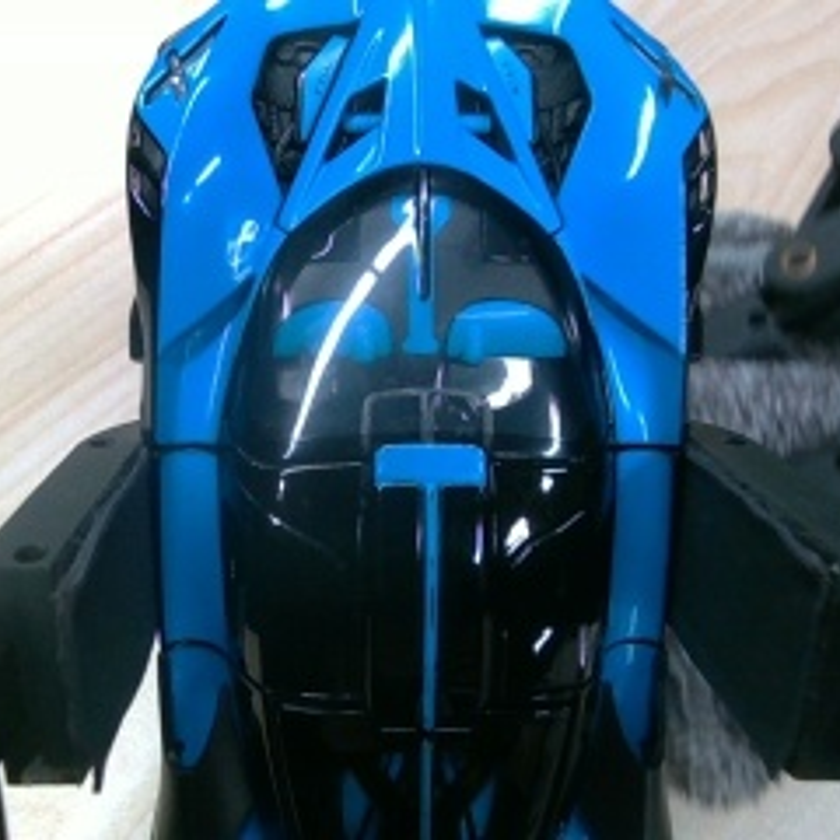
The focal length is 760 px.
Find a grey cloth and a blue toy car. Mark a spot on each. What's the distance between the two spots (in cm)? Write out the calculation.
Grey cloth: at (785, 400), depth ~ 13.4 cm
Blue toy car: at (421, 190), depth ~ 8.1 cm
Gap in the image plane ~ 7.4 cm
Depth gap = 13.4 - 8.1 = 5.3 cm
Straight-line distance = sqrt(gap in the image plane**2 + depth gap**2) = sqrt(7.4**2 + 5.3**2) = 9.1 cm
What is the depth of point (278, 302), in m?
0.080
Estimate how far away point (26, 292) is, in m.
0.208
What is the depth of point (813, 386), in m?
0.134
